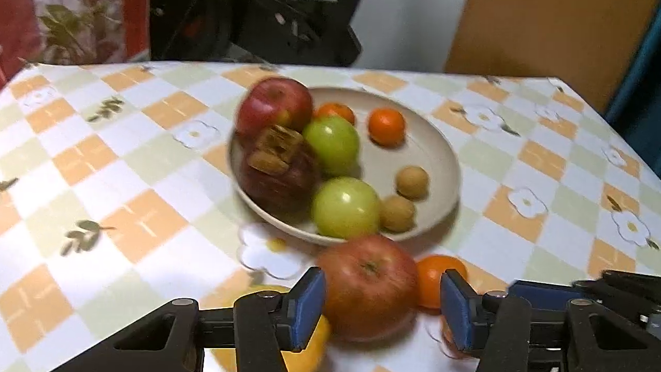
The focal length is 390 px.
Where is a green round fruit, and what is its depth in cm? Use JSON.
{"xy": [346, 205], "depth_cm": 23.1}
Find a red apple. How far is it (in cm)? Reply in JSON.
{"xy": [283, 101], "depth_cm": 26.9}
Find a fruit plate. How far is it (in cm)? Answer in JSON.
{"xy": [427, 149], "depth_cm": 33.7}
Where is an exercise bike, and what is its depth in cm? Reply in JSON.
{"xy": [200, 10], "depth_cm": 91.9}
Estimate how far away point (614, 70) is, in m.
0.539
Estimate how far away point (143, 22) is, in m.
0.838
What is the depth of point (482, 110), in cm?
43.3
